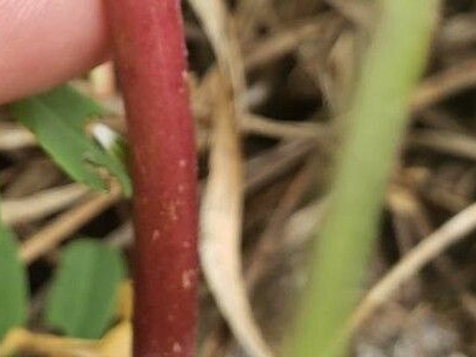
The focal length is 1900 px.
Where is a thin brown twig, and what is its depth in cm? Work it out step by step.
Pixel: (67, 226)
Edges: (21, 257), (119, 189)
Size in pixels = √((119 - 21)² + (257 - 189)²) = 119 px
Real size ≈ 1.0 cm
Depth = focal length × real size / size in pixels = 1900 × 1.0 / 119 = 16.0 cm
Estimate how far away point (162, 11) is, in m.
0.14
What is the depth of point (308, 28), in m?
0.17
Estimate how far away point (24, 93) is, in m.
0.14
